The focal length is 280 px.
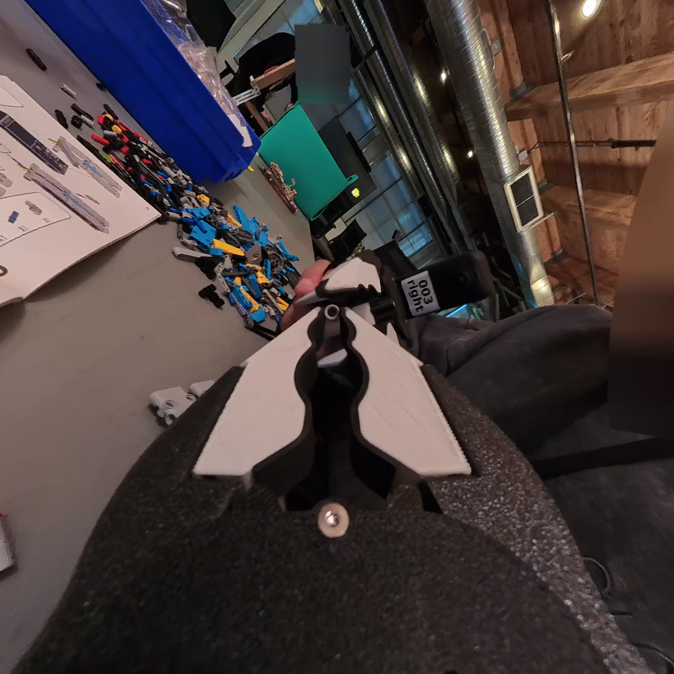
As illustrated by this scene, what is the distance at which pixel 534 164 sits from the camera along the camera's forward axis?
12.509 feet

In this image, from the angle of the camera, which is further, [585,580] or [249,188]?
[249,188]

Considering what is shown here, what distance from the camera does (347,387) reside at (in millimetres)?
395

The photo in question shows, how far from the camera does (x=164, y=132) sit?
0.384 meters

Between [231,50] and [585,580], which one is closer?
[585,580]

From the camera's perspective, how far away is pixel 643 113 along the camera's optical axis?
2.451m

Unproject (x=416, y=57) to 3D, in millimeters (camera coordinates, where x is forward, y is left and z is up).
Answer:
(4117, -1158, 4071)

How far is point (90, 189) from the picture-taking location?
0.225 metres

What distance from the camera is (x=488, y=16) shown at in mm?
3064

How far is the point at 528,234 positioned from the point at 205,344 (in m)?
4.706

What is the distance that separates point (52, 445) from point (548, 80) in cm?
474.5

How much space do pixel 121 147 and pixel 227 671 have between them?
42.3 cm

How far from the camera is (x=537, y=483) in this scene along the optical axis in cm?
6.2

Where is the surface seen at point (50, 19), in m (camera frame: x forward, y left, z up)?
(0.320, 0.324, 0.360)

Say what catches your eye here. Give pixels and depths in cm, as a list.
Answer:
- small grey pin (331, 311): 13.9 cm
- open instruction booklet (54, 204): 17.8 cm
- big blue bin (153, 84): 35.4 cm

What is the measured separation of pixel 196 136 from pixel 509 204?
13.834 feet

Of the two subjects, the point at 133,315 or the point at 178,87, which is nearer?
the point at 133,315

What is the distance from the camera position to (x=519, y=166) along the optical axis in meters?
3.439
